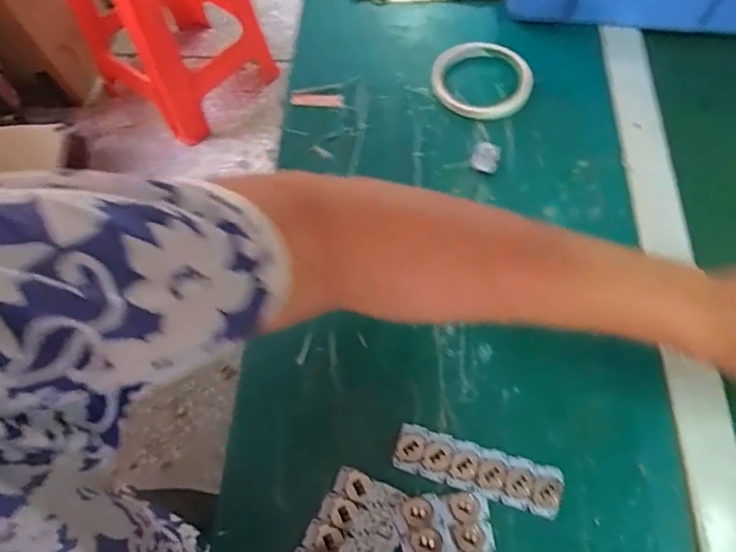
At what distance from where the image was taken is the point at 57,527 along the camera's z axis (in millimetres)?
204

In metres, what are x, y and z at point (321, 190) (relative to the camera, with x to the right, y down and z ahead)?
(-0.025, -0.047, 0.305)

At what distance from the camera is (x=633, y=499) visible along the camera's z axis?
12.18 inches

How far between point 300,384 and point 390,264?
0.124m

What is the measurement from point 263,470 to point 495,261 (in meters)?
0.201

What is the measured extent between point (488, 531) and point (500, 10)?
50.0cm

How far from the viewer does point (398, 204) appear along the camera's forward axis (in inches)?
12.21

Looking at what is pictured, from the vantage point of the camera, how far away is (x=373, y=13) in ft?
1.872

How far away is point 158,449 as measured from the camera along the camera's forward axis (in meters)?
1.118

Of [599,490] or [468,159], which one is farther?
[468,159]

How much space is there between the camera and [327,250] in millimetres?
301

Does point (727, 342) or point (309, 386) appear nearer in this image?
point (727, 342)

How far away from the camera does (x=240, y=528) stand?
323 millimetres

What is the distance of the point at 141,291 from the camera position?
0.680 ft

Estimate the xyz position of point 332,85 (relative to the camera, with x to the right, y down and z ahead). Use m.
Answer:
(-0.031, -0.176, 0.514)

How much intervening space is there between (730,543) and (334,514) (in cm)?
25.0

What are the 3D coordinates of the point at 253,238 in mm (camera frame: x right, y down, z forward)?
(-51, -16, 244)

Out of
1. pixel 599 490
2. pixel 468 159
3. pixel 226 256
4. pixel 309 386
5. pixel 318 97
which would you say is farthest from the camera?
pixel 318 97

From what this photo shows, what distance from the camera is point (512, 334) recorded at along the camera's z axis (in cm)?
37.1

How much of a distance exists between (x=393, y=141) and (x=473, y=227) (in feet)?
0.666

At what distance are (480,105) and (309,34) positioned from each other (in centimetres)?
19.1

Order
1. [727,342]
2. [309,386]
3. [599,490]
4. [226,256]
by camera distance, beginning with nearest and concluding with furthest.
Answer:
[226,256] → [727,342] → [599,490] → [309,386]

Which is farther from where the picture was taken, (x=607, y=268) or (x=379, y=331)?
(x=379, y=331)
